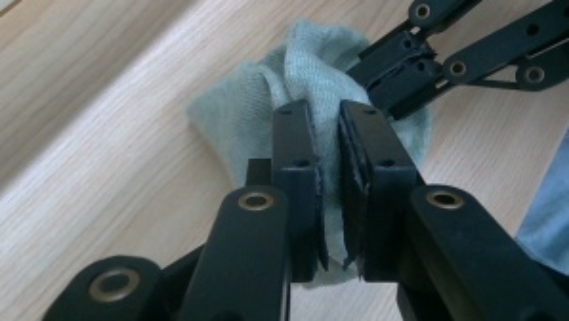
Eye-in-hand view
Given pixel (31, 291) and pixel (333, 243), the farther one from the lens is pixel (31, 291).
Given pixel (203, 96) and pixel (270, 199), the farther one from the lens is pixel (203, 96).
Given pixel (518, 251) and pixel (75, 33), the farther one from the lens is pixel (75, 33).
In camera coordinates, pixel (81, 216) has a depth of fourteen centimetres.
